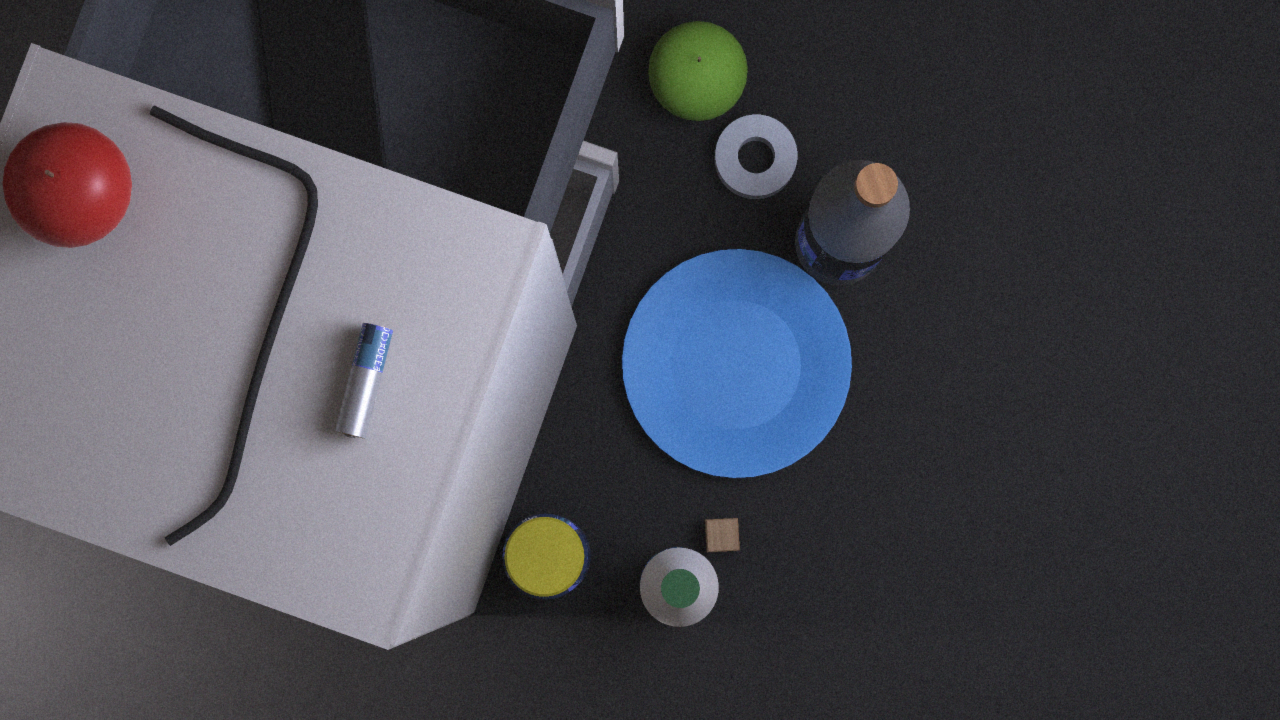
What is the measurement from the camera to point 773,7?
1.863 m

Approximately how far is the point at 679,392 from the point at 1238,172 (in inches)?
20.50

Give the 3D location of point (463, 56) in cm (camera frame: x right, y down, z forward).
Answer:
(-11.6, -20.0, 140.7)

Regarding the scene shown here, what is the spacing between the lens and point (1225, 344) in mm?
1837

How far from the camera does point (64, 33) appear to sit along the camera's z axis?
1.862 meters

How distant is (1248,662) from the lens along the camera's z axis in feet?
5.952

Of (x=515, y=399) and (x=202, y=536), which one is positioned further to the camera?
(x=515, y=399)

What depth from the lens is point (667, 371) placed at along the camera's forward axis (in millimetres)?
1830

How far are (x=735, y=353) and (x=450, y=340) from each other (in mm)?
616

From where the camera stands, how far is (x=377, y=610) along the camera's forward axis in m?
1.235

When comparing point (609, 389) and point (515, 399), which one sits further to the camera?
point (609, 389)

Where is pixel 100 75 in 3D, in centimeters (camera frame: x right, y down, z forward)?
(-31.8, -16.8, 126.2)

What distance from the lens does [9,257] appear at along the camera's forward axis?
1.252 m

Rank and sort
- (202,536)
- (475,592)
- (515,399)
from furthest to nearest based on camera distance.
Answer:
(475,592) → (515,399) → (202,536)

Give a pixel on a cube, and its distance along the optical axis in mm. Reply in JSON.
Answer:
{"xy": [722, 535], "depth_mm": 1797}

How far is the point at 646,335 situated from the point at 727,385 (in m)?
0.082

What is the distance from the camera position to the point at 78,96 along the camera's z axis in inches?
49.63

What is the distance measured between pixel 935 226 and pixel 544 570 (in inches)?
18.07
